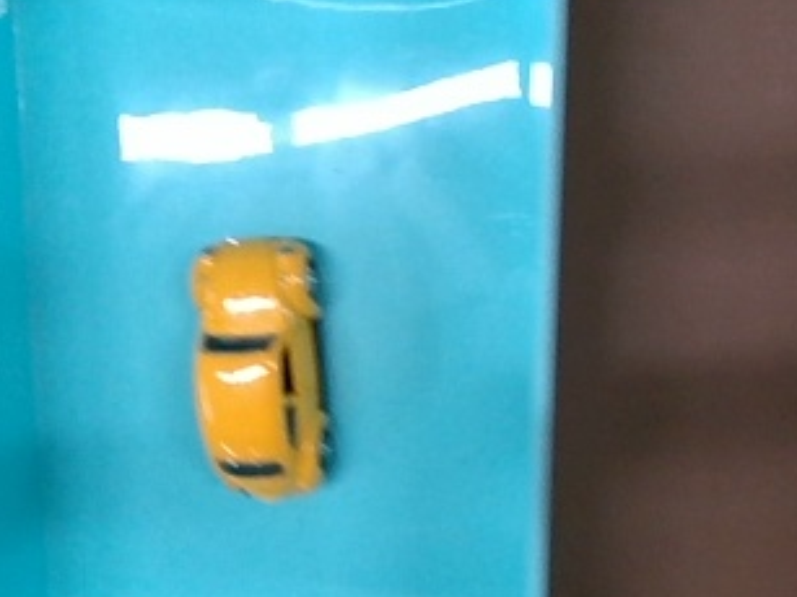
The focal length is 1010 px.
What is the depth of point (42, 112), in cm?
40.3
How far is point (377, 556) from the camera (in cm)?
41.2
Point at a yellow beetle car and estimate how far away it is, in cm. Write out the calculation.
Location: (255, 286)
Endpoints: (252, 238), (265, 500)
Size in pixels = sqrt((265 - 252)**2 + (500 - 238)**2) = 262 px
True size ~ 10.1 cm
Depth = focal length * true size / size in pixels = 1010 * 10.1 / 262 = 38.9 cm
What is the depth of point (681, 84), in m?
0.368
